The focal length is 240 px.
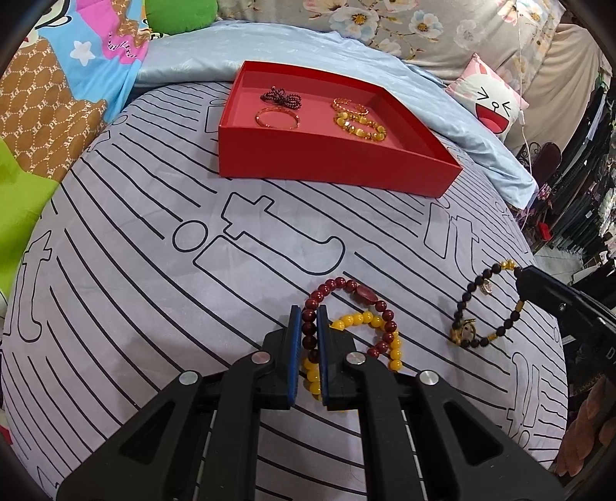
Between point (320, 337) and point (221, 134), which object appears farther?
point (221, 134)

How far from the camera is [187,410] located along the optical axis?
0.050 metres

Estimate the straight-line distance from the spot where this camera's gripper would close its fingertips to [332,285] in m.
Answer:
0.026

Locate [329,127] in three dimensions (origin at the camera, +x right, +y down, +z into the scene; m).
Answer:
(0.027, -0.159, 0.275)

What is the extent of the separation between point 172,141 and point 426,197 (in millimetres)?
283

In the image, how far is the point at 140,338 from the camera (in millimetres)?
105

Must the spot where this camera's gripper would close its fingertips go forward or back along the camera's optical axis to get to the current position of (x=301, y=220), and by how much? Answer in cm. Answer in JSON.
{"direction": "forward", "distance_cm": 4.8}

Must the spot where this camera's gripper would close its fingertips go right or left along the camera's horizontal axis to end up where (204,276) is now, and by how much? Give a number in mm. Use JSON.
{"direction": "left", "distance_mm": 64}

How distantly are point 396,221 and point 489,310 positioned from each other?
13.4cm

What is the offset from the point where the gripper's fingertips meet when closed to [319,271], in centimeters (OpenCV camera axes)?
(0.8, -2.1, 2.8)

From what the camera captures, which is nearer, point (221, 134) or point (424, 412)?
point (424, 412)

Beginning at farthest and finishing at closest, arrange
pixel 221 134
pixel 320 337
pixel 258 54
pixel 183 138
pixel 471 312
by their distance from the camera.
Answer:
pixel 258 54 > pixel 183 138 > pixel 471 312 > pixel 221 134 > pixel 320 337

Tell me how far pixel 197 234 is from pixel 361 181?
149 millimetres

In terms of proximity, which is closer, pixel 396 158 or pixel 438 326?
pixel 438 326

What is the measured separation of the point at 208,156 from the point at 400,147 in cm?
25.5

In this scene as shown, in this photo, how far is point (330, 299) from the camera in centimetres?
15.0

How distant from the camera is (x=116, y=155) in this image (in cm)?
16.8

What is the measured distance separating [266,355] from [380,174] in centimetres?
18.5

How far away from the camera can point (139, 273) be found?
0.407ft

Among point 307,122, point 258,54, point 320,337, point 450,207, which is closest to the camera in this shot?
point 320,337

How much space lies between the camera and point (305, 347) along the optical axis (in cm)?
11.8

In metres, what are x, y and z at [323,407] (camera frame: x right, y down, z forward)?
(0.009, 0.088, 0.112)

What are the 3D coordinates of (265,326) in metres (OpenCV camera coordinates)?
(-0.025, 0.044, 0.131)

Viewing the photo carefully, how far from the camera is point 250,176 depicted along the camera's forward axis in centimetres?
18.7

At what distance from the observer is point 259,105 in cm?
27.2

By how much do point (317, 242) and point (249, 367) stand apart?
0.365ft

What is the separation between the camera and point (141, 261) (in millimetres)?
128
